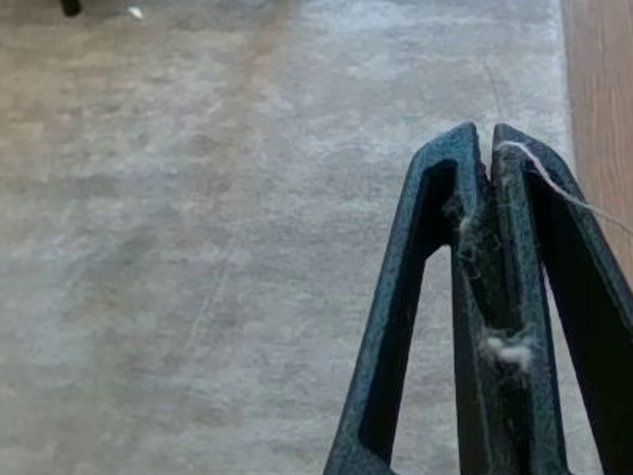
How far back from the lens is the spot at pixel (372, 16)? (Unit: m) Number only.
1.534

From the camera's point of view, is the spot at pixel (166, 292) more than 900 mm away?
Yes.

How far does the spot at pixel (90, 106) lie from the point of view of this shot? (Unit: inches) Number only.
58.2

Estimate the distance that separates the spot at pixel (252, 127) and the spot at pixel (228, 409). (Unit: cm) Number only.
42.8

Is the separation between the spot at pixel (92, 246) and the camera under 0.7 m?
No.

